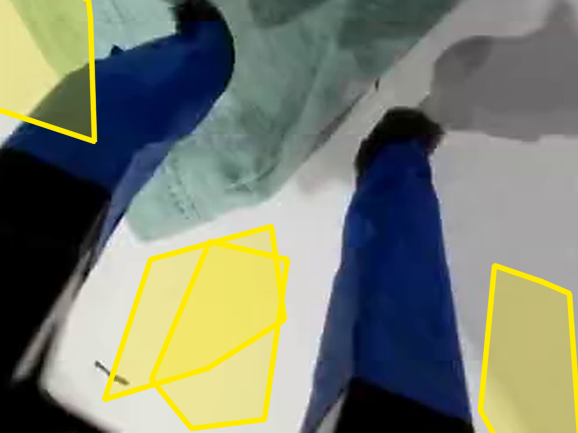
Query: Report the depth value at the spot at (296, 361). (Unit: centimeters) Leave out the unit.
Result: 19.8
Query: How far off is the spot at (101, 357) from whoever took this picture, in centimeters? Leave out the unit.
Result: 23.9
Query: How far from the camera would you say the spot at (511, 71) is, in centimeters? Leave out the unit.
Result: 13.2
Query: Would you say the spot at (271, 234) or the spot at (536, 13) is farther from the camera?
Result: spot at (271, 234)
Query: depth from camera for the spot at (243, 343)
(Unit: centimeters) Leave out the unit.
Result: 20.4
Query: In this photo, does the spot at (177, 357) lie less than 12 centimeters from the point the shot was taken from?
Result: Nope.
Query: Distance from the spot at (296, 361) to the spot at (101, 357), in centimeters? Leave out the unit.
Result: 6.6
